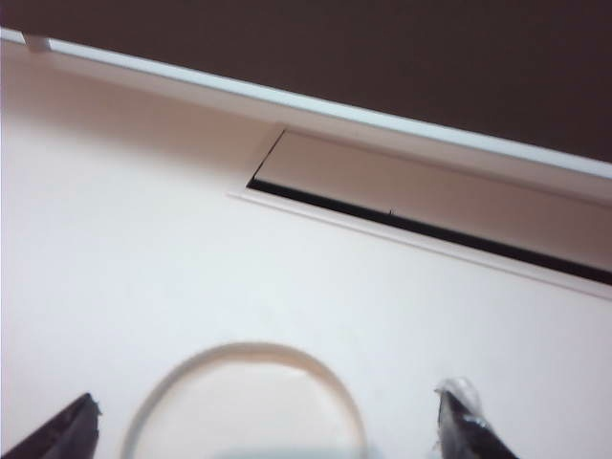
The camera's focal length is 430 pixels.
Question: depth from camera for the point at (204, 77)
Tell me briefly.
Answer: 47 cm, roughly.

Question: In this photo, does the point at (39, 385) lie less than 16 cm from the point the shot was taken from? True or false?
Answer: false

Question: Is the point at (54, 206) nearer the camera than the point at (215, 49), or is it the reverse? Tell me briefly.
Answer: The point at (54, 206), I think.

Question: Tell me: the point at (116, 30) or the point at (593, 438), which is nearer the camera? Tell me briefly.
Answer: Closer: the point at (593, 438)

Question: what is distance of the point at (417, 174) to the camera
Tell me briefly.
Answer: Roughly 39 cm from the viewpoint.

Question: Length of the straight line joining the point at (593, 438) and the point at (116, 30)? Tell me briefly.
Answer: Best guess: 52 cm.

